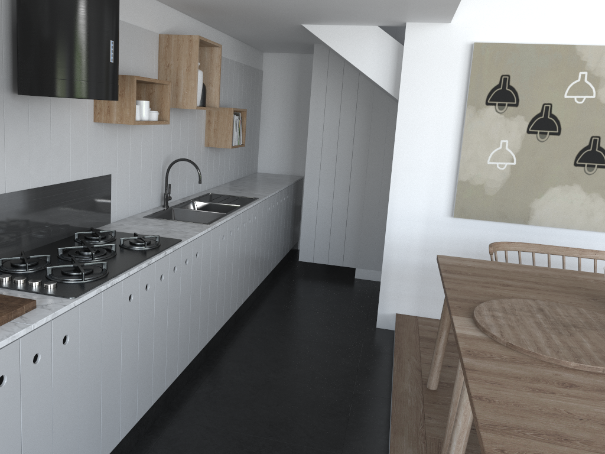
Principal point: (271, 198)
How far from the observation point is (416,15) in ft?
11.3

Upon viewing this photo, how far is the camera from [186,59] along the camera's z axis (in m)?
3.49

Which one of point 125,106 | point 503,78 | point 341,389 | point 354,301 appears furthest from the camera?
point 354,301

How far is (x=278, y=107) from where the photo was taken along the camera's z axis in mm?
6117

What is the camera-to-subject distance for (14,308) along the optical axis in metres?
1.72

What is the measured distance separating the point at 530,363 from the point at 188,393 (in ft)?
6.43

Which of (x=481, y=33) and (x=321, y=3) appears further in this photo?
(x=481, y=33)

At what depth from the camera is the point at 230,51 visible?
4.97 meters

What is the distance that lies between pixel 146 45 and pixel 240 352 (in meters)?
2.12

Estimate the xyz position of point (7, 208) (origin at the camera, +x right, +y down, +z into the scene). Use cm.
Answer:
(-116, 4, 230)

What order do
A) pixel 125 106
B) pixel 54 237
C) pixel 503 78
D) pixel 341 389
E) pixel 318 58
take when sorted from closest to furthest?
1. pixel 54 237
2. pixel 125 106
3. pixel 341 389
4. pixel 503 78
5. pixel 318 58

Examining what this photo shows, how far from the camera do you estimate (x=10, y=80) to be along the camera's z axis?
2.24 metres

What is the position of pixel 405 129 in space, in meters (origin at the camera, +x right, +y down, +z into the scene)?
(0.97, -0.51, 3.81)

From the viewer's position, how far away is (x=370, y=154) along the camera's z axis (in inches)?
200

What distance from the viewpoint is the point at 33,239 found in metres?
2.49

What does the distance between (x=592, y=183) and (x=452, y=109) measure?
104cm

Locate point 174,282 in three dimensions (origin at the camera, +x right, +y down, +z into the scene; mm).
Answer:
(-512, 440, 2742)

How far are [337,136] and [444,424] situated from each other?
3.09 metres

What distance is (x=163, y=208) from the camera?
146 inches

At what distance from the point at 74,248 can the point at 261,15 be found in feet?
7.25

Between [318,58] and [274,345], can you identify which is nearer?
[274,345]

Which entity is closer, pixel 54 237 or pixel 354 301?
pixel 54 237

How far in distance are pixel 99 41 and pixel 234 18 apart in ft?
6.44
